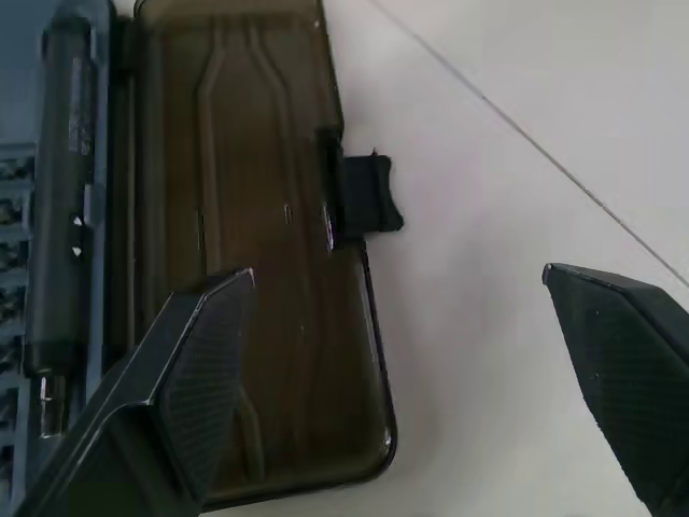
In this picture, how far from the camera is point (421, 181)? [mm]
184 mm
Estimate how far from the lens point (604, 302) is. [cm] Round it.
8 cm
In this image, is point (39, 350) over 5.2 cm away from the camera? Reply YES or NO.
YES
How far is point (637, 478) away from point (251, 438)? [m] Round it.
0.11 m
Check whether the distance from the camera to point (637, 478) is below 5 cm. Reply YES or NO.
NO
